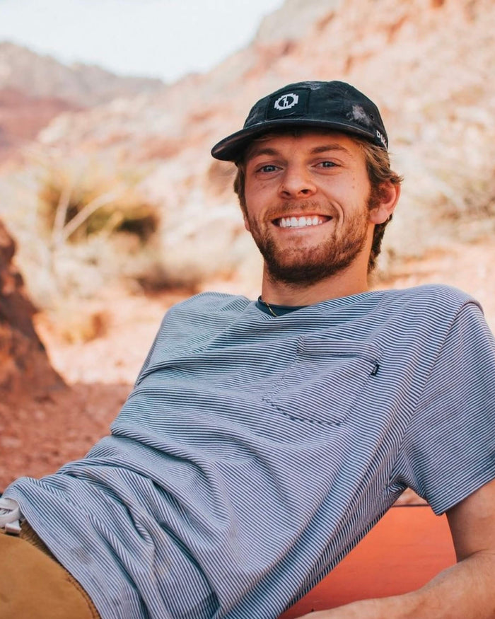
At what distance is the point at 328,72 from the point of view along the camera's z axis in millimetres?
16062

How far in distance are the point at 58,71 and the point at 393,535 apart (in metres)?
42.9

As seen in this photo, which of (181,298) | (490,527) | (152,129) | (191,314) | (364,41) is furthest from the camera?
(152,129)

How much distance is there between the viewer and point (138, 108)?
87.7 ft

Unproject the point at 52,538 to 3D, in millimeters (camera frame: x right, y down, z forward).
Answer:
(-361, 425, 1229)

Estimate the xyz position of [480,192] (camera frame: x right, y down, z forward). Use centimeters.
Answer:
(279, -140, 793)

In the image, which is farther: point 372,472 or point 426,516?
point 426,516

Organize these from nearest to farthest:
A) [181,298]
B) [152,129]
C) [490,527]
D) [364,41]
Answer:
[490,527] → [181,298] → [364,41] → [152,129]

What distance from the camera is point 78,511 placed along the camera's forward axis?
1265mm

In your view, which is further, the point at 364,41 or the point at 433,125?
the point at 364,41

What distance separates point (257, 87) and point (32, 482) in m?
18.7

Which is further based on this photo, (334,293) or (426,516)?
(426,516)

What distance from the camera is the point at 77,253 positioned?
11398mm

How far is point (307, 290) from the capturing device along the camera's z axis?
1.77m

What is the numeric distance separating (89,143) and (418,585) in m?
24.0

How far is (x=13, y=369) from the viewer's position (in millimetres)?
5316

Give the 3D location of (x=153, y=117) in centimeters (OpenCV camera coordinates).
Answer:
(-350, -710, 2455)

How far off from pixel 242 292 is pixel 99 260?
302cm

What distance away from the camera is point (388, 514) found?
2258 mm

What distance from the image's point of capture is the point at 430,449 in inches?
53.4

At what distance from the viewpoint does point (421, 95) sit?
11.5 metres

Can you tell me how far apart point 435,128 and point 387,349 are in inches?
370

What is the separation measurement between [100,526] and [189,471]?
8.3 inches
